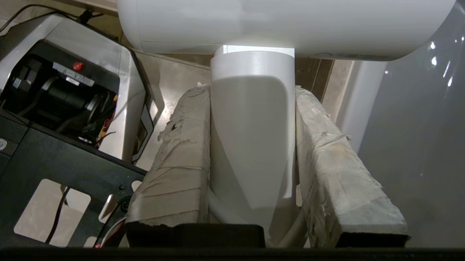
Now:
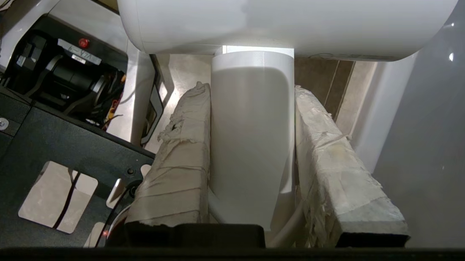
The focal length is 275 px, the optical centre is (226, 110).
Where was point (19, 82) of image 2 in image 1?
[14, 103]
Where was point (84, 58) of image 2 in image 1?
[78, 80]
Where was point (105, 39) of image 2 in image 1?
[98, 63]
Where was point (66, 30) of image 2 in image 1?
[61, 54]
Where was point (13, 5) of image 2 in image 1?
[10, 31]
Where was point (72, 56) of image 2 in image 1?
[67, 78]
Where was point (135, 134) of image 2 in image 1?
[126, 151]
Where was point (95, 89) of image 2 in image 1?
[89, 107]
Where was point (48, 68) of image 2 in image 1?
[43, 88]
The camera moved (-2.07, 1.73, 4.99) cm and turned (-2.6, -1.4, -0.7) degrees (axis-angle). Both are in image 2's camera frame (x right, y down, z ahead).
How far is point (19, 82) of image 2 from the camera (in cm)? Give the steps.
Match in image 1: (14, 103)
Lens distortion: small
Corrected for the turn = (14, 103) rotated by (2.6, 1.4, 0.7) degrees = (24, 88)
Disparity in y = 88 - 82 = 6 px, too small to triangulate
Depth by eye ~ 85.4 cm
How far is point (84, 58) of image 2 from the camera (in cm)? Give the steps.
Match in image 1: (78, 80)
Lens distortion: small
Corrected for the turn = (78, 80) rotated by (2.6, 1.4, 0.7) degrees = (86, 66)
Disparity in y = 66 - 58 = 8 px, too small to triangulate
Depth by eye ~ 82.9 cm
